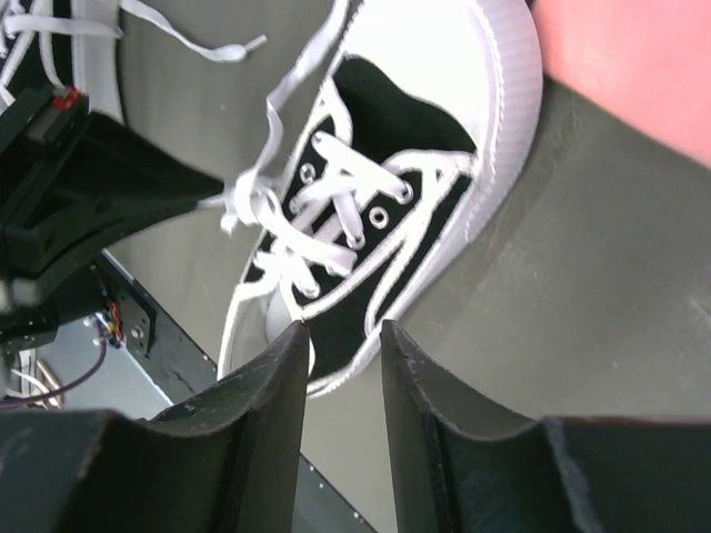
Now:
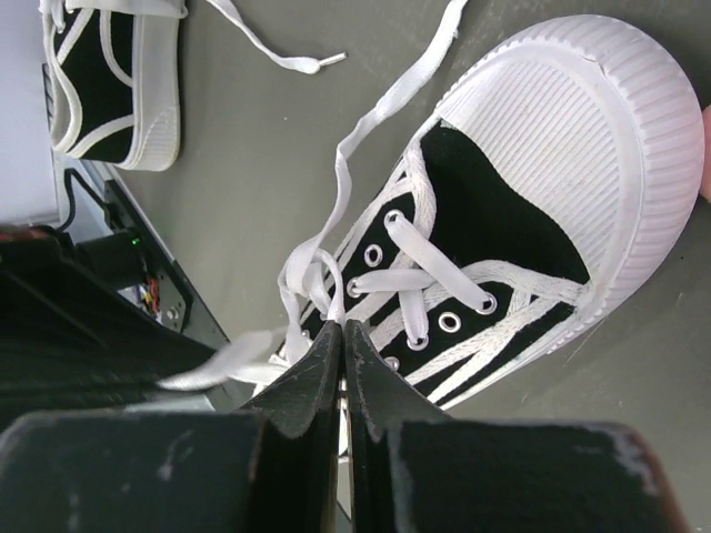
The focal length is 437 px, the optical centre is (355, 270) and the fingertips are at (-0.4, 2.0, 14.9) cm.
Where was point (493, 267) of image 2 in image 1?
[403, 156]
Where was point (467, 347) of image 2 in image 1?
[396, 235]
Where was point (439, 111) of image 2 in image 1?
[343, 48]
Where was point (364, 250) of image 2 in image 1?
[299, 170]
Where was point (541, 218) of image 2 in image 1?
[431, 108]
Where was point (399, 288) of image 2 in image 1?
[333, 194]
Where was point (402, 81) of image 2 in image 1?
[314, 41]
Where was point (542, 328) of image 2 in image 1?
[451, 201]
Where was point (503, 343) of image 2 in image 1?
[425, 225]
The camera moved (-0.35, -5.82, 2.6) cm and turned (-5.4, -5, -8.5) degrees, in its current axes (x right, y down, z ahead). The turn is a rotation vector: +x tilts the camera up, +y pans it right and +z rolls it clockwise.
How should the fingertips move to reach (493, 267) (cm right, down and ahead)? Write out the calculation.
Match in image 1: (403, 156)
Lens distortion: small
With the camera's turn undone = (403, 156) rotated by (5.4, 5, 8.5) degrees = (464, 120)
Parallax in y = 120 - 267 = -147 px
Pixels from centre = 120 - 270 = -150 px
Depth = (focal length * move down - pixels from centre * move ahead) / parallax = (437 * (-5.82) - (-150) * 2.6) / (-147) = (-2543.34 - (-390)) / (-147) = -2153.34 / (-147) = 14.6 cm
Right of the camera = (x - centre x) * depth / focal length = (493 - 355) * 14.6 / 437 = 4.6 cm
Down from the camera = (y - centre y) * depth / focal length = (267 - 270) * 14.6 / 437 = -0.1 cm
Offset = (right, down, depth) - fingertips = (4.6, -0.1, 14.6) - (-0.4, 2.0, 14.9) = (5.0, -2.1, -0.3) cm
Between the fingers? maybe
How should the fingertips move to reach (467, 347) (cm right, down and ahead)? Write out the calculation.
Match in image 1: (396, 235)
Lens distortion: small
With the camera's turn undone = (396, 235) rotated by (5.4, 5, 8.5) degrees = (443, 202)
Parallax in y = 202 - 347 = -145 px
Pixels from centre = 202 - 270 = -68 px
Depth = (focal length * move down - pixels from centre * move ahead) / parallax = (437 * (-5.82) - (-68) * 2.6) / (-145) = (-2543.34 - (-176.8)) / (-145) = -2366.54 / (-145) = 16.3 cm
Right of the camera = (x - centre x) * depth / focal length = (467 - 355) * 16.3 / 437 = 4.2 cm
Down from the camera = (y - centre y) * depth / focal length = (347 - 270) * 16.3 / 437 = 2.9 cm
Offset = (right, down, depth) - fingertips = (4.2, 2.9, 16.3) - (-0.4, 2.0, 14.9) = (4.6, 0.9, 1.4) cm
Between the fingers? maybe
